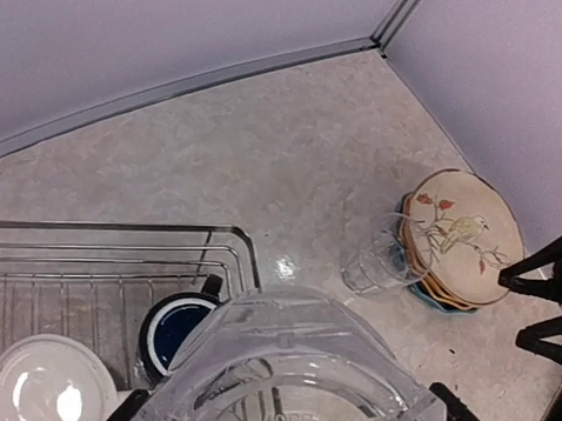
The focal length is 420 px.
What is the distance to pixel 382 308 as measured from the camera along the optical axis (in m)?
0.503

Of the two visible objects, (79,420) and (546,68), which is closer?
(79,420)

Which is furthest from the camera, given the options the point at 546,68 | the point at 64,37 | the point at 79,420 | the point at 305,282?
the point at 546,68

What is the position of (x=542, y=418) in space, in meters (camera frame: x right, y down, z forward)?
(0.414, 0.331, 0.511)

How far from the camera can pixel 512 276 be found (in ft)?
0.959

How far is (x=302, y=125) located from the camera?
1.954 ft

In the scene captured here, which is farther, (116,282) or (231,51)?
(231,51)

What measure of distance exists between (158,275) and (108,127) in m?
0.200

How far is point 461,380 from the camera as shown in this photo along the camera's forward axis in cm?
49.4

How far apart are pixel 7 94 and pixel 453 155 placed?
27.09 inches

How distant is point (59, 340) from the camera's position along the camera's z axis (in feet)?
0.878

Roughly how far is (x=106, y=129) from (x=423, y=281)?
44.1 cm

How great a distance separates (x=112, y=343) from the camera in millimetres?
377

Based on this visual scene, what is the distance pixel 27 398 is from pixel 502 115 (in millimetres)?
797

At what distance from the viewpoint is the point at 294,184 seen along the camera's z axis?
0.542 meters

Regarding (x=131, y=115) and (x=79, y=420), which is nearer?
(x=79, y=420)

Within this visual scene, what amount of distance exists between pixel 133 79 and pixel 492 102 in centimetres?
61.3

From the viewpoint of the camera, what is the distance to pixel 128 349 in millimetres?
381

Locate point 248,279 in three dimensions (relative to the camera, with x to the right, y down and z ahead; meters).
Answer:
(-0.036, 0.077, 0.460)

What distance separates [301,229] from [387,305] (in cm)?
14.6

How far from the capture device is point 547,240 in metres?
0.683

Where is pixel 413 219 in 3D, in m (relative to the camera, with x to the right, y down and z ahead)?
(0.170, 0.012, 0.518)

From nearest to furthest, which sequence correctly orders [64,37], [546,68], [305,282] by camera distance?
[64,37] → [305,282] → [546,68]
